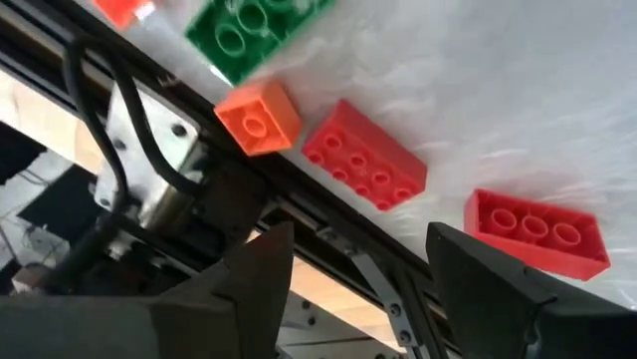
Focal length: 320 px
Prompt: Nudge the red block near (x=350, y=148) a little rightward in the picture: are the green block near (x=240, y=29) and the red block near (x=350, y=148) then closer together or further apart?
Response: Further apart.

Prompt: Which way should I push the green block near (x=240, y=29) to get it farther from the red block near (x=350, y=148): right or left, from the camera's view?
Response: Left.

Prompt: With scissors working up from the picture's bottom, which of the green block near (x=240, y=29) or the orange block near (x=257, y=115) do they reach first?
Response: The orange block.

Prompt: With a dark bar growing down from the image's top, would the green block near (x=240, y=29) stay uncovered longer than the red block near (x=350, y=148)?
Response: No.

